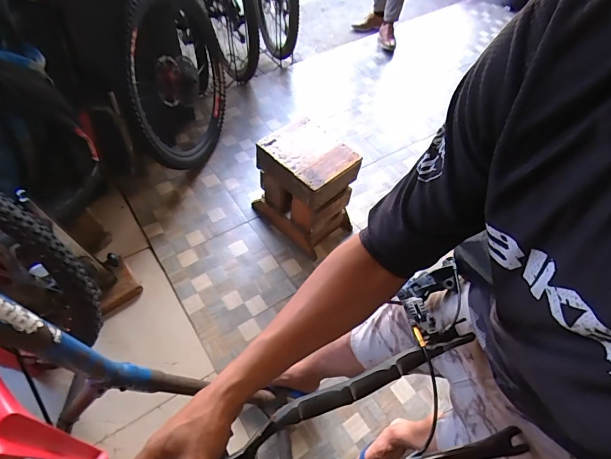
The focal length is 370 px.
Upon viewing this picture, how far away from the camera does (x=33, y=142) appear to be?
47.22 inches

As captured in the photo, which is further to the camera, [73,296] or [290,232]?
[290,232]

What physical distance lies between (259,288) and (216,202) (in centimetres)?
47.8

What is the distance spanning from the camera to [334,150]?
1.369 meters

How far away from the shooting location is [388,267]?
1.376 ft

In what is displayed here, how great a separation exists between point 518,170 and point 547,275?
0.300ft

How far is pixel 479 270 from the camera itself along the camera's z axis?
1.847 feet

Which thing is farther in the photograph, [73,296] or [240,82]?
[240,82]

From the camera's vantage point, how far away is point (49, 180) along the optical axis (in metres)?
1.278

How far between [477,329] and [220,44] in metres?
2.549

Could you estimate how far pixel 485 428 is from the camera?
57.3cm

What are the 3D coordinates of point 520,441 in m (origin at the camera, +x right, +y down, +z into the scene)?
(0.295, 0.290, 0.509)

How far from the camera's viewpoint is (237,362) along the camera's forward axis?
1.329 feet

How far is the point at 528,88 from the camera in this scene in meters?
0.232

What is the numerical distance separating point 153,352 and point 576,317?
129.1cm

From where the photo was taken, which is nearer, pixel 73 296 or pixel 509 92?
pixel 509 92

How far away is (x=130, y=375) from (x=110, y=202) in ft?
3.593

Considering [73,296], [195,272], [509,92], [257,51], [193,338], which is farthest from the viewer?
[257,51]

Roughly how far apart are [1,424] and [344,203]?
1.194 m

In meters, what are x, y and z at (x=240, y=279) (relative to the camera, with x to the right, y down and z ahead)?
(-0.257, 0.199, 1.468)

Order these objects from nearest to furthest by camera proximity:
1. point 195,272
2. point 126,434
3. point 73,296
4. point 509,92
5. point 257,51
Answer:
point 509,92 → point 73,296 → point 126,434 → point 195,272 → point 257,51

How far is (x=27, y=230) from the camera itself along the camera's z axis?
85.2cm

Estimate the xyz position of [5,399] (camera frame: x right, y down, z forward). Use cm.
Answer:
(-64.0, 36.1, 79.1)
